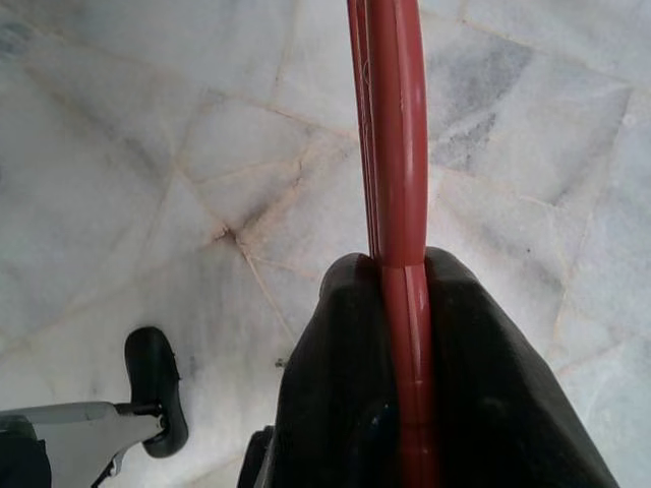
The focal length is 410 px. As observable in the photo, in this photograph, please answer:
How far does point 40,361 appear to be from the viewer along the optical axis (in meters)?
0.610

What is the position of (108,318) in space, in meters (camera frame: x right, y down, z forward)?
(-0.335, 0.117, 0.618)

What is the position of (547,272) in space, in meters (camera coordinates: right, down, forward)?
(0.359, 0.051, 0.664)

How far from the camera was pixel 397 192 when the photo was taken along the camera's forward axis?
0.225ft

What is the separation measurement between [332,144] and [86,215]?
0.397m

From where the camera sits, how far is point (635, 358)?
66.5 cm

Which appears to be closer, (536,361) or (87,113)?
(536,361)

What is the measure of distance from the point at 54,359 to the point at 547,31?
95.0 cm

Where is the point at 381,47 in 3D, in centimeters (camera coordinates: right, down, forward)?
(0.9, -3.2, 6.7)

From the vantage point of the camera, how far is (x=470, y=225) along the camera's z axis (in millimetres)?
658

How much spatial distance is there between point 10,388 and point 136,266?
10.06 inches

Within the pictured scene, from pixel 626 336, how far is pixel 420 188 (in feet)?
2.555

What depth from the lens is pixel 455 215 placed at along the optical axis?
2.154ft

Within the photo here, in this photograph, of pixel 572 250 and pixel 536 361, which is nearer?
pixel 536 361

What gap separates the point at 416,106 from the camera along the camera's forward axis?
67 millimetres

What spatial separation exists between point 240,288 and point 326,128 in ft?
0.936

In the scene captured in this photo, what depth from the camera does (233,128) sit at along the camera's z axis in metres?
0.644

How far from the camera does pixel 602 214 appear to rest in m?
0.672

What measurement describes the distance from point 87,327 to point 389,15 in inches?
27.05

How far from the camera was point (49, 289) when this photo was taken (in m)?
0.617

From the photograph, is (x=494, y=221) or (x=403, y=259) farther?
(x=494, y=221)
